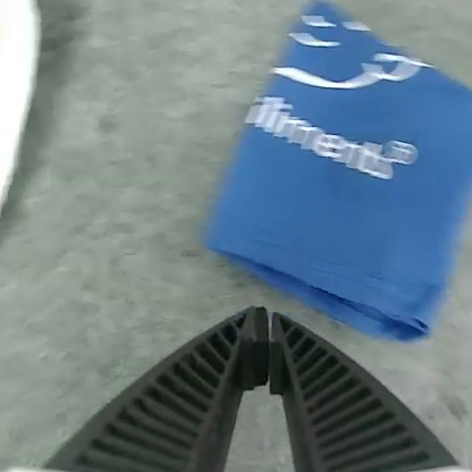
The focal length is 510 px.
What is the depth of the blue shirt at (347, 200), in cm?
29.3
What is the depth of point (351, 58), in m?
0.29
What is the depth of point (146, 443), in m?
0.09
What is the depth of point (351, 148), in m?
0.28
